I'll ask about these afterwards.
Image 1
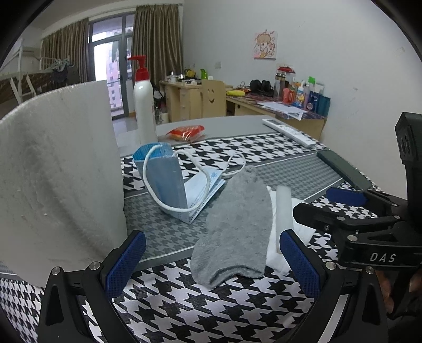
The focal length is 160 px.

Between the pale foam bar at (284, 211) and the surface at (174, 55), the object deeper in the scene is the surface at (174, 55).
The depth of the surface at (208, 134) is 39.3 centimetres.
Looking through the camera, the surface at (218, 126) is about 44.0 centimetres away.
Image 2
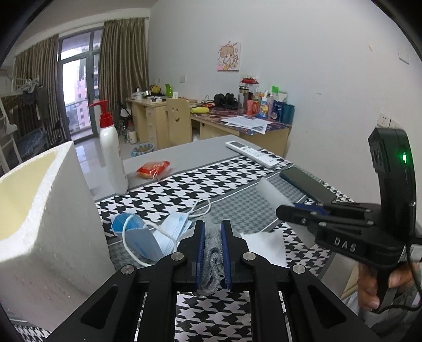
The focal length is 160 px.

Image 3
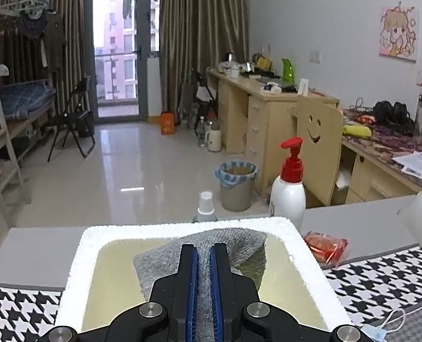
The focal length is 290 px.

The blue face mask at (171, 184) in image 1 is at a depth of 14.8 centimetres.
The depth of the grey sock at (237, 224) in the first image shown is 17.6 centimetres.
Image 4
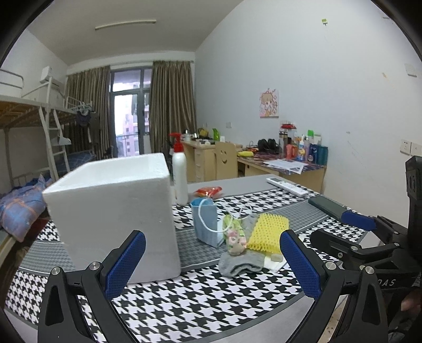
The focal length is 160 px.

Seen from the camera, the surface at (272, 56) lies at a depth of 124.7 centimetres.
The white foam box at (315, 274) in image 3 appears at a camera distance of 18.6 centimetres.
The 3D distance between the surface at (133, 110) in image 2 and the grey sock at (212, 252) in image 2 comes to 296.3 centimetres.
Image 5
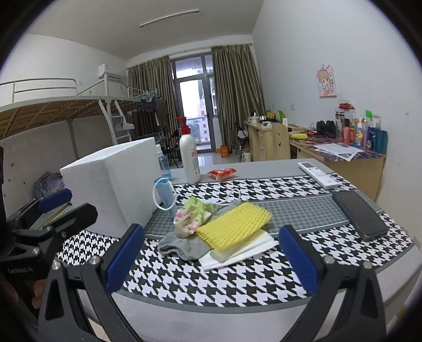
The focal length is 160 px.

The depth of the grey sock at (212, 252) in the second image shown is 11.1 centimetres.
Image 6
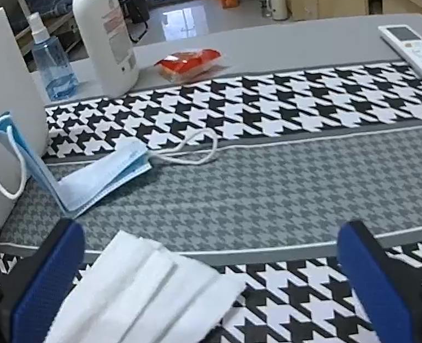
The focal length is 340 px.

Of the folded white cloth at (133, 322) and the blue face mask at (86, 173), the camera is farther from the blue face mask.
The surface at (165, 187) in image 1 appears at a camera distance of 15.1 centimetres.
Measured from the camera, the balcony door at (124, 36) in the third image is 344.3 centimetres away.
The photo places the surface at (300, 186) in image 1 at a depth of 24.8 centimetres.
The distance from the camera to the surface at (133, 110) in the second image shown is 237.7 centimetres.
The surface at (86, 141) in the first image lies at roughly 8.9 centimetres from the camera.
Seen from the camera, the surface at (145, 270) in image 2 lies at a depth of 7.1 centimetres.
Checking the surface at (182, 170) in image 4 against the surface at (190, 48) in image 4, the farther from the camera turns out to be the surface at (190, 48) in image 4.
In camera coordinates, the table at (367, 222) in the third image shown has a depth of 52.6 centimetres.
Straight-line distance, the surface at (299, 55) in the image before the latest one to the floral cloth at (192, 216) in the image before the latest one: 214.6 centimetres.
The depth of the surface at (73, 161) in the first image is 6.8 centimetres.
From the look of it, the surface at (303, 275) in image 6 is 18.9 centimetres from the camera.
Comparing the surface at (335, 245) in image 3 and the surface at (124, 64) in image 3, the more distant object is the surface at (124, 64) in image 3.
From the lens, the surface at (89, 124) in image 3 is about 315.1 centimetres away.
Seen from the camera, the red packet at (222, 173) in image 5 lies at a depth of 47.6 centimetres.
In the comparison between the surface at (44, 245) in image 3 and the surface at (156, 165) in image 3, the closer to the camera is the surface at (44, 245) in image 3.
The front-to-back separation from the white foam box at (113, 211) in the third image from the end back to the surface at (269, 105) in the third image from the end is 136.5 centimetres.
